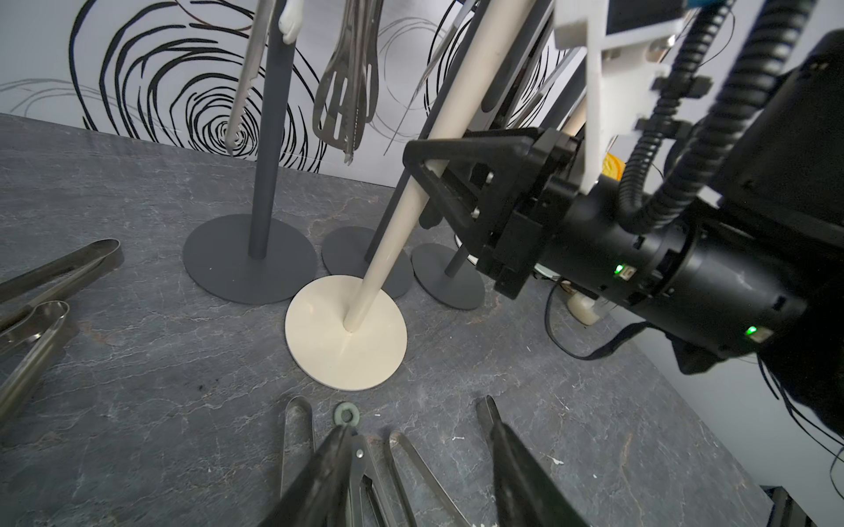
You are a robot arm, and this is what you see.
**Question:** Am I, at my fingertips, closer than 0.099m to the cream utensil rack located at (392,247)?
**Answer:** No

